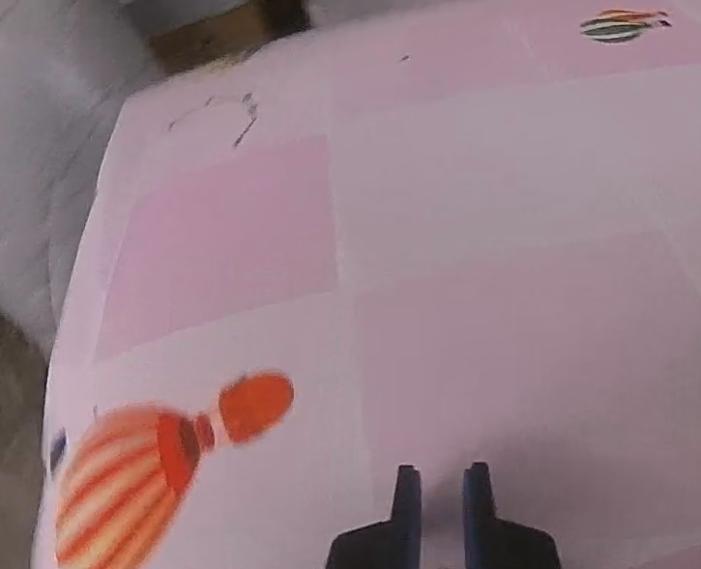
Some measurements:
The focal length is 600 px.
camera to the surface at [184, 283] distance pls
Approx. 233 mm.
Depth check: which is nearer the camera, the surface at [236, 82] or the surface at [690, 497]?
The surface at [690, 497].
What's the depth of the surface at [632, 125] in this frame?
Approx. 223 mm.
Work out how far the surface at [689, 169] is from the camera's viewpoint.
Approx. 197 mm.
